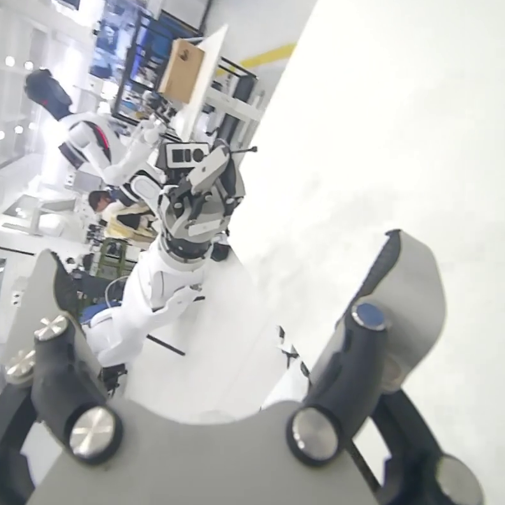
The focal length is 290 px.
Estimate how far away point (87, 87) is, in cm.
468.3
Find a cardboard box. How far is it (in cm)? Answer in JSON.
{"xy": [185, 61], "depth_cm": 165.4}
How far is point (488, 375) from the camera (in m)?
0.206
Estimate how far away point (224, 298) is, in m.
2.266
